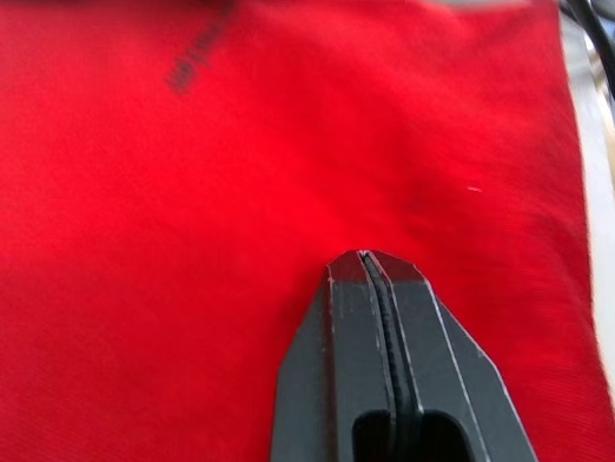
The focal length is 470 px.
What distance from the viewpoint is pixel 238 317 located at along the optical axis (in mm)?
92

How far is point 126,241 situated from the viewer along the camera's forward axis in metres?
0.100

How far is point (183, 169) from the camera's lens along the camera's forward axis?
0.369 feet

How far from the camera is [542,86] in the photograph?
140 millimetres

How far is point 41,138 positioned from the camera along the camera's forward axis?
11.8cm

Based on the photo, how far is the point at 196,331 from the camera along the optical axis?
0.295 feet

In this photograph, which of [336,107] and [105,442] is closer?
[105,442]

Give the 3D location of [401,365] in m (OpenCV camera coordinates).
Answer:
(0.012, 0.018, 0.062)

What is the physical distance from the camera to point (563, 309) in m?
0.091

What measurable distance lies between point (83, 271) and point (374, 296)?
0.061 meters

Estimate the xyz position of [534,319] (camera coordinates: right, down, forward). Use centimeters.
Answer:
(4.4, 1.7, 8.9)

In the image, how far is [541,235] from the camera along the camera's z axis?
0.332ft

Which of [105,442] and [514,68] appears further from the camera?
[514,68]

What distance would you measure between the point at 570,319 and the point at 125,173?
102mm

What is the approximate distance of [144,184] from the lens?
10.9cm

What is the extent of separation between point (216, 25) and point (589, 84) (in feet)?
0.408

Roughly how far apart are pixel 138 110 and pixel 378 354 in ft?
0.314

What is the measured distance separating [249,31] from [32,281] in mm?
97

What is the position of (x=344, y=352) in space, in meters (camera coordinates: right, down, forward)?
(0.005, 0.016, 0.063)

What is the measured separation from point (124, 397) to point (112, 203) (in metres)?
0.044
